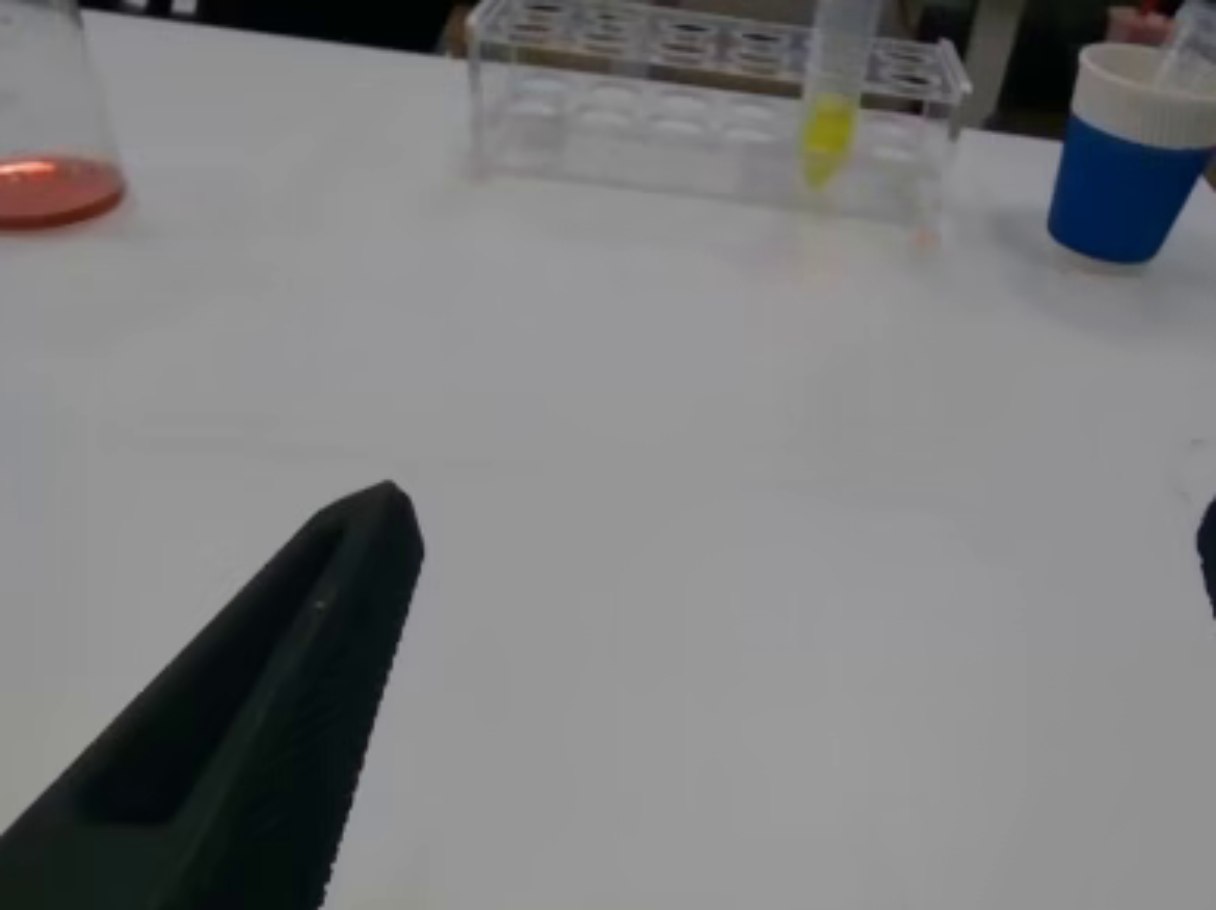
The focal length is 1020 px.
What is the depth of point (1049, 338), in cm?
45.9
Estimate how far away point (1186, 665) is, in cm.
31.9
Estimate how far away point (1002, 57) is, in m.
1.661
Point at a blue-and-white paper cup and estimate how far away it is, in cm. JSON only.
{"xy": [1148, 129], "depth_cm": 45.3}
